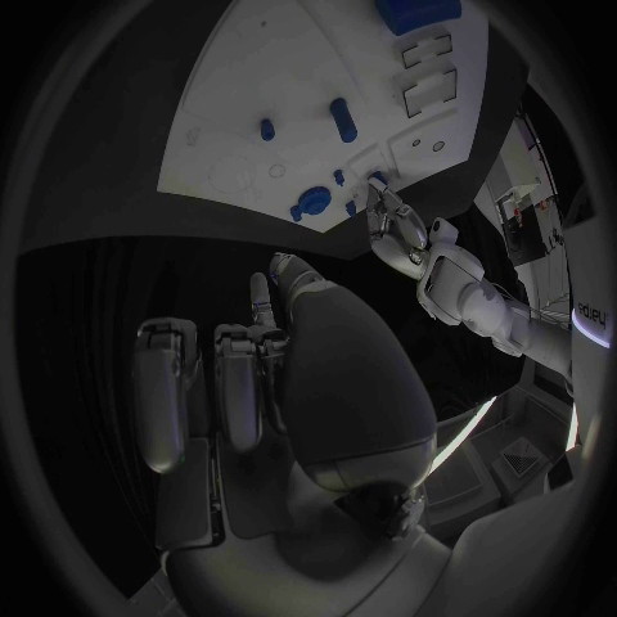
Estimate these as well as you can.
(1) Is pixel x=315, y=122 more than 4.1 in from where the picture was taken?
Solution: yes
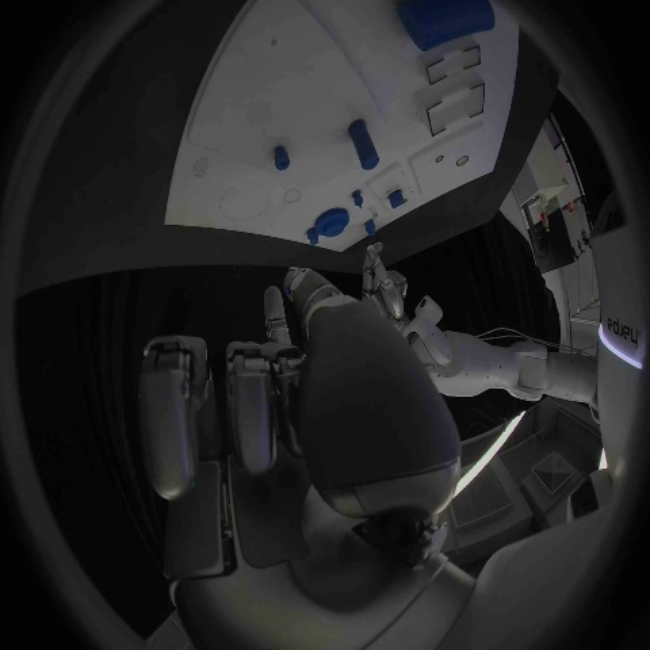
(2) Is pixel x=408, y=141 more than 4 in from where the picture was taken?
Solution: yes
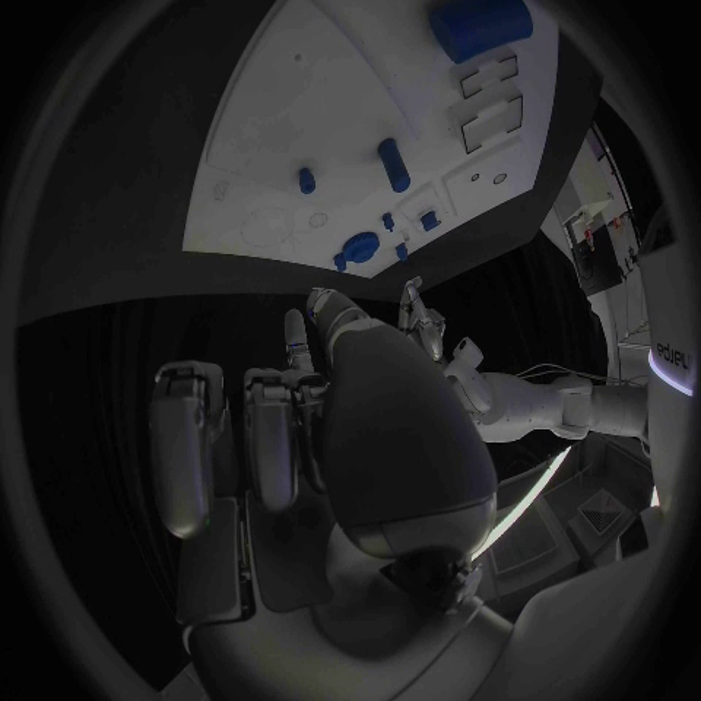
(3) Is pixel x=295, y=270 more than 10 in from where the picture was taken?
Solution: yes
